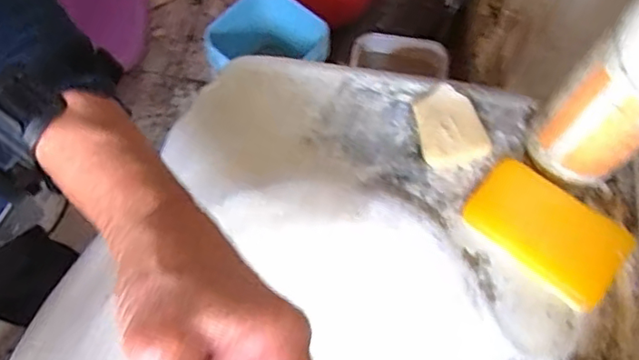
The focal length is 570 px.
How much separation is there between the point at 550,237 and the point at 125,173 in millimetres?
270

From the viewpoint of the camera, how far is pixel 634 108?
0.319m

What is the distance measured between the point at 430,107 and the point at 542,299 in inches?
6.16

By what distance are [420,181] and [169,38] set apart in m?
1.182

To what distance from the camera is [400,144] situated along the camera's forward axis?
1.386ft

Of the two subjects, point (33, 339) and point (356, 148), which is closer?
point (33, 339)

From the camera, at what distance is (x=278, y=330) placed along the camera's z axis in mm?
254

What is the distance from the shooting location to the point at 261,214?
431 mm

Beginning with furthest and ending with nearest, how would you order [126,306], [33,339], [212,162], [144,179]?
1. [212,162]
2. [33,339]
3. [144,179]
4. [126,306]

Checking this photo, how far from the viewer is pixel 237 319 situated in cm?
25.2

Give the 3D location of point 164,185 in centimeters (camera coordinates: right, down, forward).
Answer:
(-8.0, 0.3, 29.2)

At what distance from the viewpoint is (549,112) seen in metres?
0.378

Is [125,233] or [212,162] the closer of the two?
[125,233]

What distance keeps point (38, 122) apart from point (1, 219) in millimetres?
54

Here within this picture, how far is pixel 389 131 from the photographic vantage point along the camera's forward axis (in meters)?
0.428

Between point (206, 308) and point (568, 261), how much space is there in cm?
24.3

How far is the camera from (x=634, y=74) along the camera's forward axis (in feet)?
1.003

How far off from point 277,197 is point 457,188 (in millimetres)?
132

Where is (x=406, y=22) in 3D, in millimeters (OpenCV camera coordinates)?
(229, -415, 1490)

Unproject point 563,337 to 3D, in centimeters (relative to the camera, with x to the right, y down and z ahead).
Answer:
(15.7, 10.2, 36.5)

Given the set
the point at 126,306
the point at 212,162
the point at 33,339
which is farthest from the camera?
the point at 212,162

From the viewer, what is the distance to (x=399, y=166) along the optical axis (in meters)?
0.416

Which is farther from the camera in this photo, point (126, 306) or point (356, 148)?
point (356, 148)
